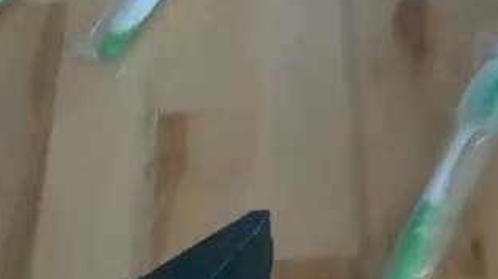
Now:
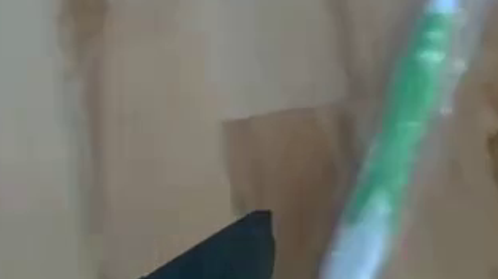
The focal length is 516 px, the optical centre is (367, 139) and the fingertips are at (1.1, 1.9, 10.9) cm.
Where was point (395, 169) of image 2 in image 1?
out of view
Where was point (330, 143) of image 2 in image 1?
out of view
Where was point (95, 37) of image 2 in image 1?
[171, 186]
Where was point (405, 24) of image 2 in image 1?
[406, 209]
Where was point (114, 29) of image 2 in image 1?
[188, 184]
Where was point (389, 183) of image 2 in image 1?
out of view
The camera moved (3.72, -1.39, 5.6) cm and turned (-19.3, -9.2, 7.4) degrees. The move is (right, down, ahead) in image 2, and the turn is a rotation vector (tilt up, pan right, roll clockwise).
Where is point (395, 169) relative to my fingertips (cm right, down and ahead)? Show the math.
Match in image 1: out of view, so can't triangulate
Estimated depth ≈ 13.9 cm
Right of the camera = (x - centre x) * depth / focal length = (395 - 367) * 13.9 / 516 = 0.8 cm
Down from the camera = (y - centre y) * depth / focal length = (169 - 139) * 13.9 / 516 = 0.8 cm
Offset = (right, down, depth) - fingertips = (0.8, 0.8, 13.9) - (1.1, 1.9, 10.9) = (-0.3, -1.1, 3.0) cm
Between the fingers? no
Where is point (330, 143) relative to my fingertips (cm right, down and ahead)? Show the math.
Match in image 1: out of view, so can't triangulate
Estimated depth ≈ 14.5 cm
Right of the camera = (x - centre x) * depth / focal length = (330 - 367) * 14.5 / 516 = -1.0 cm
Down from the camera = (y - centre y) * depth / focal length = (143 - 139) * 14.5 / 516 = 0.1 cm
Offset = (right, down, depth) - fingertips = (-1.0, 0.1, 14.5) - (1.1, 1.9, 10.9) = (-2.1, -1.8, 3.6) cm
Between the fingers? no
